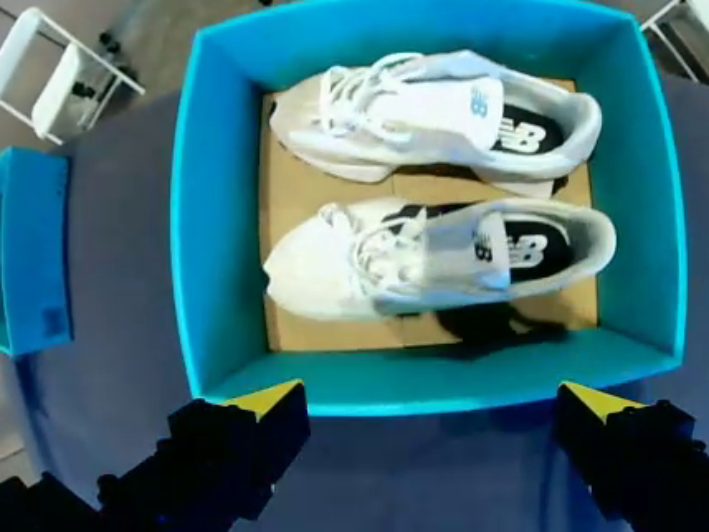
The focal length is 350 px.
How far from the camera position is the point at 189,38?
1.267 metres

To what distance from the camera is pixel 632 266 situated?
9.23 inches

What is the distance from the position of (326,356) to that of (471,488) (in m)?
0.235

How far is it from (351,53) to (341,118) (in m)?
0.091

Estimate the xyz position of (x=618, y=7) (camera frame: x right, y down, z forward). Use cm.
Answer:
(112.0, -122.7, 91.0)

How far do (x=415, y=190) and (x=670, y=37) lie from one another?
181.1cm

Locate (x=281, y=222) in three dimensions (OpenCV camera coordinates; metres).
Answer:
(-0.077, -0.045, 0.357)

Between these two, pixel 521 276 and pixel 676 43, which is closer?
pixel 521 276

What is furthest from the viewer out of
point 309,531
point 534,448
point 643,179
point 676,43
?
point 676,43

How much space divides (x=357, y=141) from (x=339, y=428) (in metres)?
0.294

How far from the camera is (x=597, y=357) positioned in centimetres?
22.0

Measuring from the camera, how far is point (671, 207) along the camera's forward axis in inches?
6.78

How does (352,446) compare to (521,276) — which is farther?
(352,446)

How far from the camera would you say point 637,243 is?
8.83 inches

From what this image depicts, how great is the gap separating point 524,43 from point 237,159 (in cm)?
29.2

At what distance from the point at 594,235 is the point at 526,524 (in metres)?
0.388

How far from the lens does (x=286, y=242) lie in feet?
0.973

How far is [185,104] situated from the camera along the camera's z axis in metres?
0.228

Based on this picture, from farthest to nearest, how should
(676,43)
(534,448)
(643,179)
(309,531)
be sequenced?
(676,43) → (309,531) → (534,448) → (643,179)

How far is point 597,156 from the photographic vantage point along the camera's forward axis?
0.274m

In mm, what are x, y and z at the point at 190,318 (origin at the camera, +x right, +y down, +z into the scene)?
(-123, 38, 237)

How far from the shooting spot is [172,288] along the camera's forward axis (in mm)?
392

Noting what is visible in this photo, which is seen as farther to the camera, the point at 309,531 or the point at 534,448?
the point at 309,531
